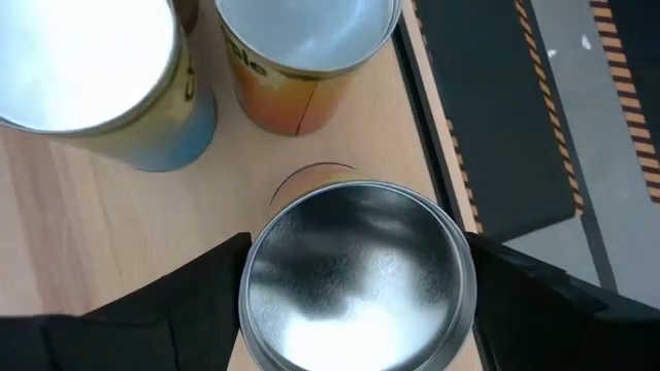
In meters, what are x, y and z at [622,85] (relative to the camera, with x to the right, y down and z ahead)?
(1.179, -0.407, 1.331)

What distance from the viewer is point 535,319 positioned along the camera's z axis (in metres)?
0.07

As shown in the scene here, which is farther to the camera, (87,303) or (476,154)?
(476,154)

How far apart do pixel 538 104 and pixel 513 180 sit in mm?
316

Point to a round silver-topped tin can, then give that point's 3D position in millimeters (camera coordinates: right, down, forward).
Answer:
(355, 273), at (7, 24, 92)

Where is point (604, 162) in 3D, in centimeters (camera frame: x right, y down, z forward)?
(107.9, -9.4, 129.6)

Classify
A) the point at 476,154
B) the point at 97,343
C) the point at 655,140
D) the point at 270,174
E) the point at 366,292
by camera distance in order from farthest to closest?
the point at 655,140 > the point at 476,154 > the point at 270,174 > the point at 366,292 > the point at 97,343

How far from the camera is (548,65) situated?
1275 mm

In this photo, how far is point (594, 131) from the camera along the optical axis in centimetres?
129.5

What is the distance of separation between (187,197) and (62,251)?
0.346 feet

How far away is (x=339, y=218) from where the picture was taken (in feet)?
0.30

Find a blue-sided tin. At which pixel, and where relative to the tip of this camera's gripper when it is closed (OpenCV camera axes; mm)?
[84, 62], offset (-87, -57, -6)

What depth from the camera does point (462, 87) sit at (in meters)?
1.19

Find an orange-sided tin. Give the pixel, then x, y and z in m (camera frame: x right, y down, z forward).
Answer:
[299, 46], at (-0.010, -0.046, 0.111)

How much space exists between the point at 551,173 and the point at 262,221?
1355 mm

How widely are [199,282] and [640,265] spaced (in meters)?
1.77

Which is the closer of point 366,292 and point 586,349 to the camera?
point 586,349

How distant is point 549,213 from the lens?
122.6cm

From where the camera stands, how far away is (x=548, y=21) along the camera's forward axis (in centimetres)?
128.6

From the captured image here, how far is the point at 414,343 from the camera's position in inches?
3.67
